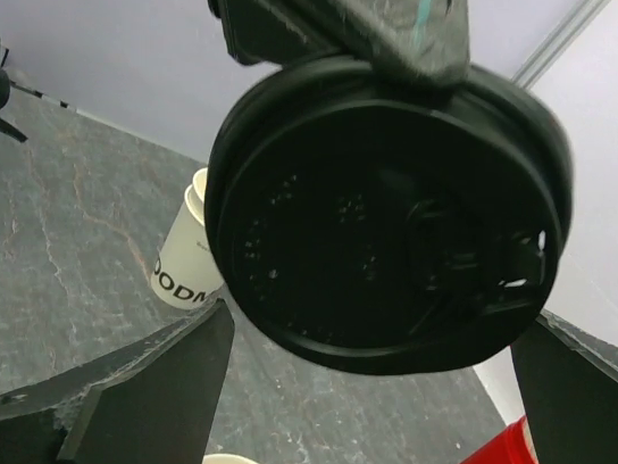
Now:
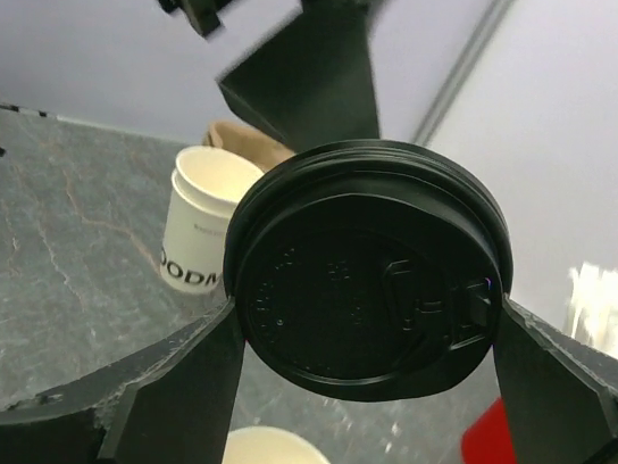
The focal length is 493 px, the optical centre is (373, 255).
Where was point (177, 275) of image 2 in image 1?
[168, 287]
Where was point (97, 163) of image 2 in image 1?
[108, 162]
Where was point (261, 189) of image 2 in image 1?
moved
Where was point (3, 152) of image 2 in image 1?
[25, 139]
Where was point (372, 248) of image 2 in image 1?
moved
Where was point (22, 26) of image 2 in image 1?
[65, 20]
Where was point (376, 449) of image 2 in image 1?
out of view
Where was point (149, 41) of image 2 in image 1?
[182, 58]
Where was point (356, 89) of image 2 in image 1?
moved
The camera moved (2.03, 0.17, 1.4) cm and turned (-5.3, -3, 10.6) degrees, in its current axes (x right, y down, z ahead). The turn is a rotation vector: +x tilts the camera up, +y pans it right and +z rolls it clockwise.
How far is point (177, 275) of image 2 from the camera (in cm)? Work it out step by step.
In image 1: (168, 287)
Lens distortion: small
With the camera's turn undone = (168, 287) rotated by (5.3, 3, -10.6) degrees = (203, 275)
Shift in x = 203 - 177 = 26 px
Pixels from centre = 203 - 373 = -170 px
Depth = (focal length · move right - pixels from centre · move ahead) / shift = (493 · 2.03 - (-170) · 1.4) / 26 = (1000.79 - (-238)) / 26 = 1238.79 / 26 = 47.6 cm
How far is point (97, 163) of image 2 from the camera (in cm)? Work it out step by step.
In image 1: (108, 162)
Lens distortion: small
With the camera's turn undone = (108, 162) rotated by (5.3, 3, -10.6) degrees = (120, 165)
Shift in x = 120 - 97 = 23 px
Pixels from centre = 120 - 373 = -253 px
Depth = (focal length · move right - pixels from centre · move ahead) / shift = (493 · 2.03 - (-253) · 1.4) / 23 = (1000.79 - (-354.2)) / 23 = 1354.99 / 23 = 58.9 cm
